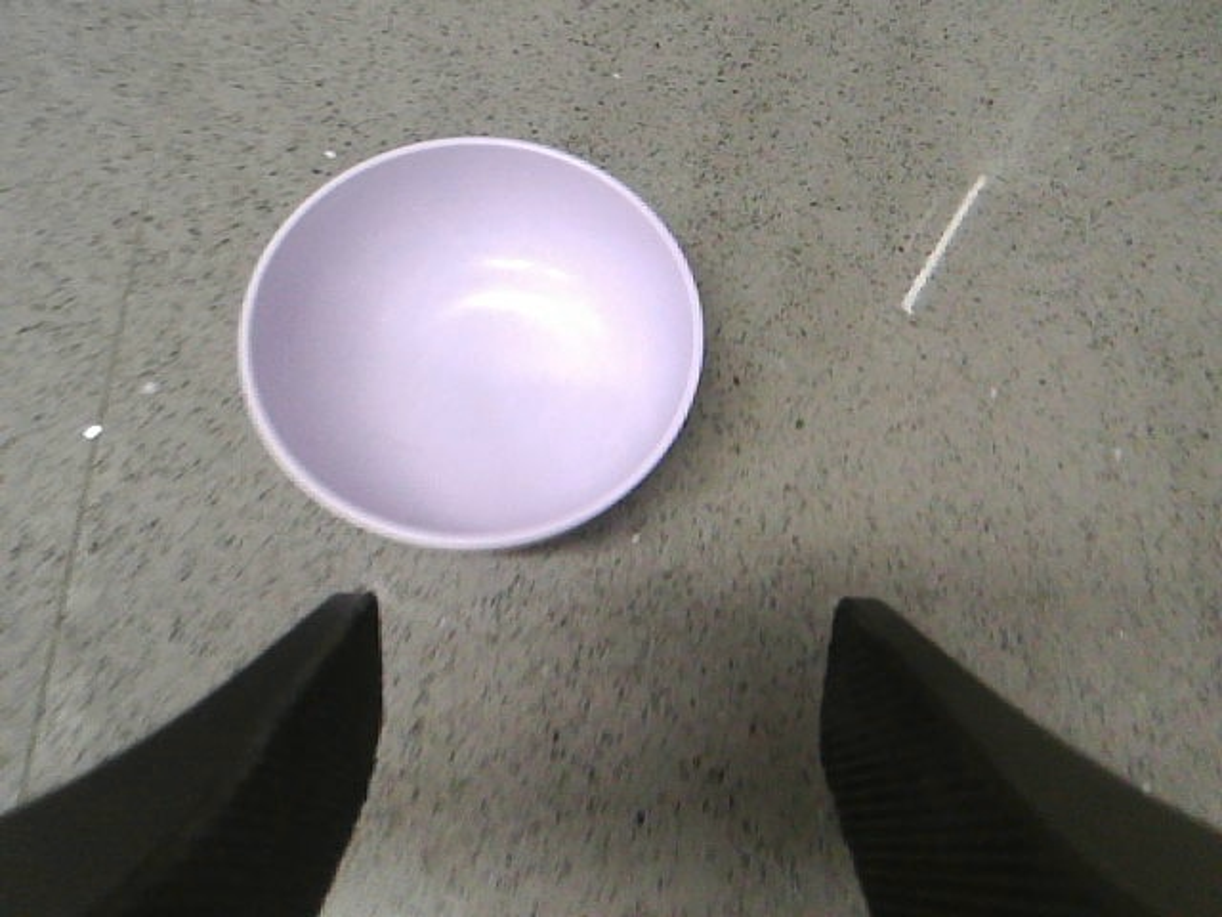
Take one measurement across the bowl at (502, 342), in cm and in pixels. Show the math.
Real span ~ 13.2 cm
Edge pixels: (239, 342), (701, 342)
Span in the image = 701 - 239 = 462 px
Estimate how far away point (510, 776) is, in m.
0.283
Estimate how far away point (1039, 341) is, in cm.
35.8
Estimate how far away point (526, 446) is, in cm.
31.2
